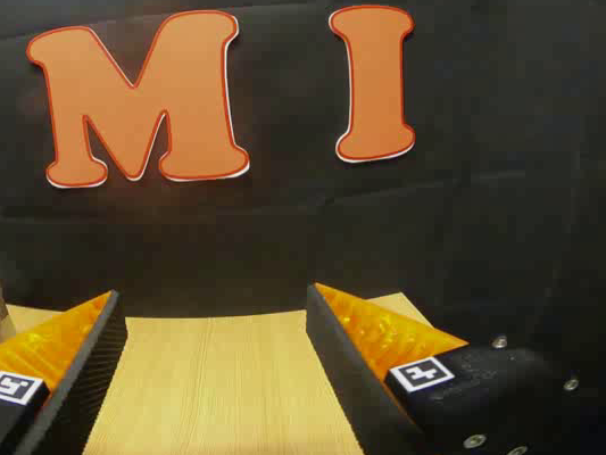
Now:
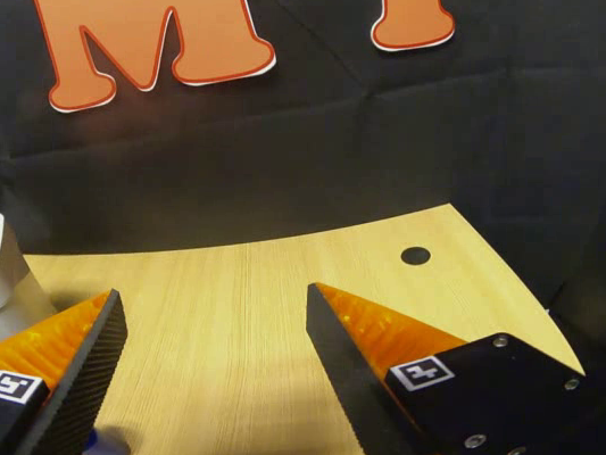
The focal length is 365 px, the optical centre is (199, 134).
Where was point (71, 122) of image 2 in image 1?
[62, 195]
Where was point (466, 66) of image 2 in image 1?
[424, 173]
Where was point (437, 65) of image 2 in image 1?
[397, 170]
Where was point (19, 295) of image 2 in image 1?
[2, 334]
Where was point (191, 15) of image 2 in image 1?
[181, 120]
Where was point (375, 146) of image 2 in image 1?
[332, 241]
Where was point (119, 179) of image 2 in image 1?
[98, 251]
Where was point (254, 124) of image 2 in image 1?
[224, 216]
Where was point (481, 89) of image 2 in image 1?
[436, 191]
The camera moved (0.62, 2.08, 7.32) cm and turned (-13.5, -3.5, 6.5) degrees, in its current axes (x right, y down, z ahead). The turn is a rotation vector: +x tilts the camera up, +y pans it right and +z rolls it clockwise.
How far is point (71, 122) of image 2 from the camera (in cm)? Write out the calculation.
Same point in image 1: (62, 195)
Lens distortion: too large to triangulate
Depth by eye: about 51.9 cm
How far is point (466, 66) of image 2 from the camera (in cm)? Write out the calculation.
Same point in image 1: (424, 173)
Lens distortion: too large to triangulate
Depth by eye: about 46.7 cm
